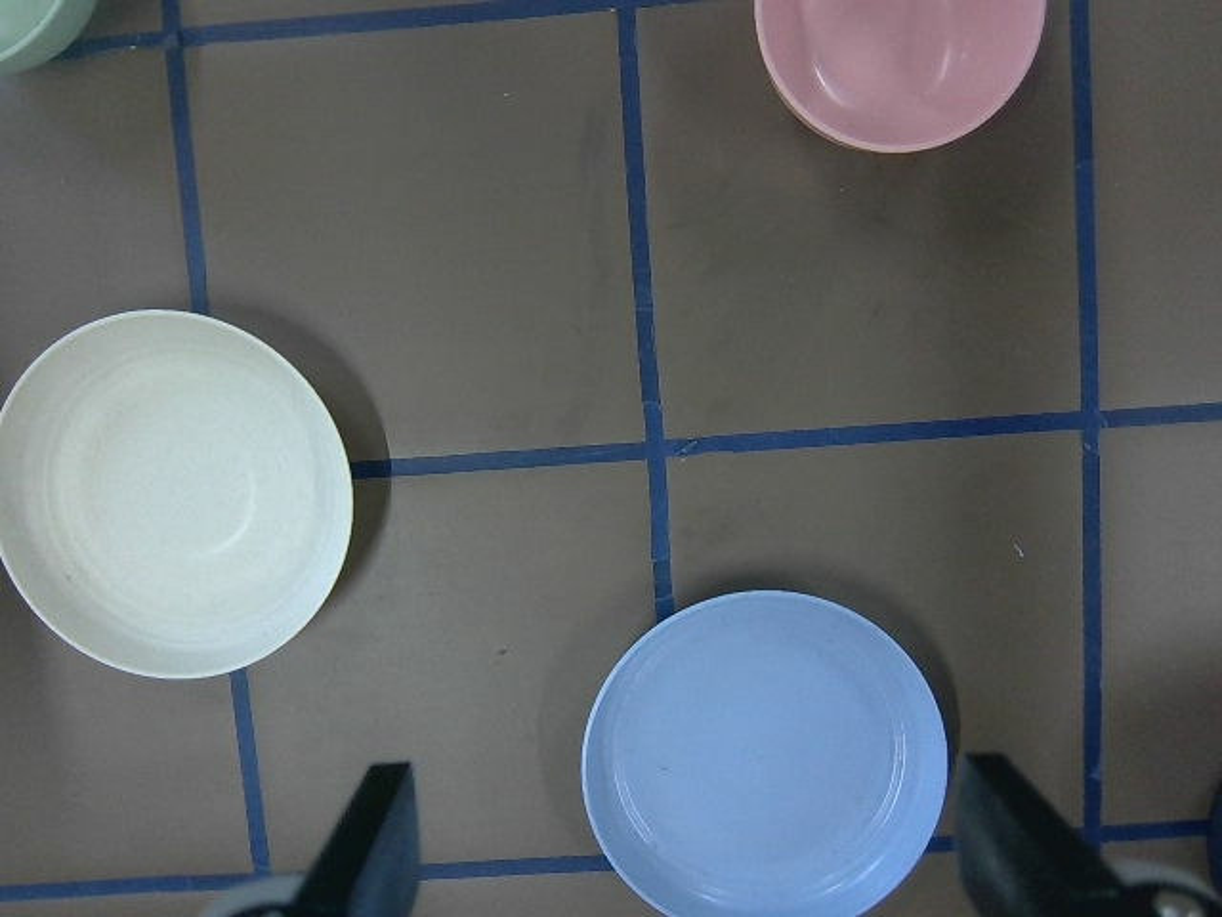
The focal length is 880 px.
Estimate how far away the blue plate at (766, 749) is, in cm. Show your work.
Physical size ≈ 20.2 cm
Edges: (583, 754), (946, 754)
Size in the image = 946 − 583 = 363 px
Distance = focal length × physical size / size in the image = 880 × 20.2 / 363 = 49.0 cm
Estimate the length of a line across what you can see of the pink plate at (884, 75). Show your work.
Physical size ≈ 11.9 cm
Edges: (772, 76), (1022, 76)
Size in the image = 1022 − 772 = 250 px
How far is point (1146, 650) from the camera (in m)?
0.501
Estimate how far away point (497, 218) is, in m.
0.483
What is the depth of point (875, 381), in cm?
48.8
